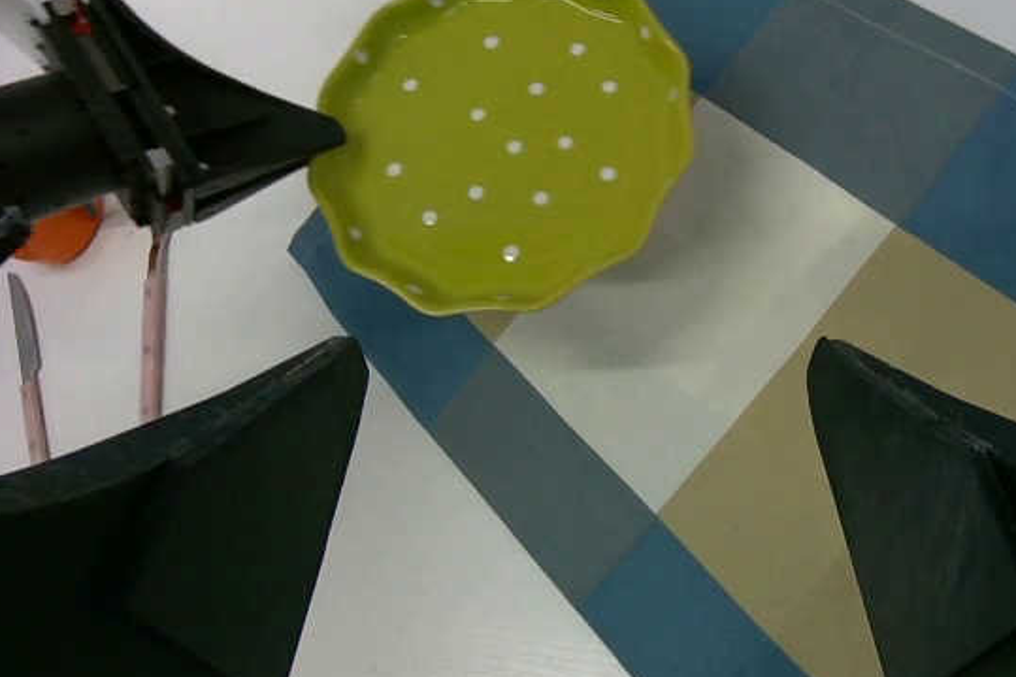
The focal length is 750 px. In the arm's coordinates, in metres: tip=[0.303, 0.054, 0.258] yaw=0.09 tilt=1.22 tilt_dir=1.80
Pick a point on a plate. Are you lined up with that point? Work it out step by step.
Plate: at (504, 138)
Spot straight below the gripper: (772, 442)
Gap right in the image ≈ -0.107 m
Gap up in the image ≈ 0.147 m
Image right, in the arm's axes = (cos(yaw), sin(yaw)) = (cos(0.09), sin(0.09)) = (0.996, 0.090)
Image up, in the arm's axes = (-sin(yaw), cos(yaw)) = (-0.090, 0.996)
Move = gap right × image right + gap up × image up = -0.107 × (0.996, 0.090) + 0.147 × (-0.090, 0.996) = (-0.120, 0.137) m
Target = tip + move = (0.303, 0.054) + (-0.120, 0.137) = (0.183, 0.191) m
Distance to move = √((-0.120)² + 0.137²) = 0.182 m
Lined up (within 0.02 m)? 0.182 ≥ 0.02, so no
